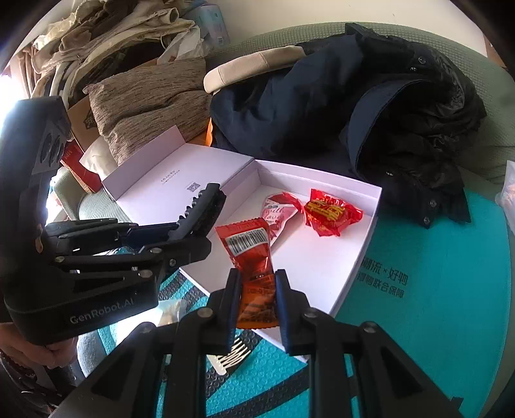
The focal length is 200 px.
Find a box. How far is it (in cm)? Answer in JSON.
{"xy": [158, 182], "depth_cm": 35.5}
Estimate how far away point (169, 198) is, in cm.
31.1
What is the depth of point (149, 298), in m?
0.074
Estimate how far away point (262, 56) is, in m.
0.245
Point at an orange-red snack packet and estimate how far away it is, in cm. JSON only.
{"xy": [245, 241], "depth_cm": 12.2}
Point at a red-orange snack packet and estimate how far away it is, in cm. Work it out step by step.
Pixel: (328, 213)
Edge pixels: (304, 206), (349, 225)
Span in pixels = sqrt((349 - 304)**2 + (225 - 206)**2) = 49 px
Actual span ~ 6.5 cm
Depth = focal length * actual span / span in pixels = 200 * 6.5 / 49 = 26.5 cm
